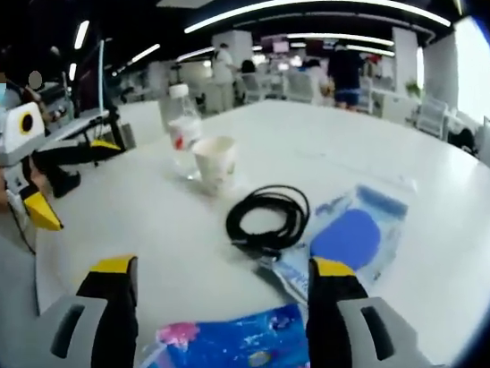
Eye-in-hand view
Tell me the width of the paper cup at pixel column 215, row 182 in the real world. 5.6 cm.
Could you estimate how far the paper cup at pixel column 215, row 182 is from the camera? 28.9 cm.
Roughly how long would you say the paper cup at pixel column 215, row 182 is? 9.4 cm.
